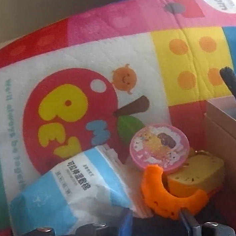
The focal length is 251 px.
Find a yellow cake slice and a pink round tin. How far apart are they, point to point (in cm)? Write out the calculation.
Yellow cake slice: pixel (195, 173), depth: about 21.6 cm
Pink round tin: pixel (159, 149), depth: about 22.9 cm
Gap across the image: about 3.7 cm
Depth gap = 22.9 - 21.6 = 1.3 cm
Straight-line distance = sqrt(gap across the image^2 + depth gap^2) = sqrt(3.7^2 + 1.3^2) = 3.9 cm
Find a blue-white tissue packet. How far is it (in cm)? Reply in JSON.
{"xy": [82, 189], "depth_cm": 18.7}
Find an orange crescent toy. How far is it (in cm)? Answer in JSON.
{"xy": [169, 199], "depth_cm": 19.5}
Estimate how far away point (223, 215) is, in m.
0.206
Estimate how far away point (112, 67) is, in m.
0.269
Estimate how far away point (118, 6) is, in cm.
30.4
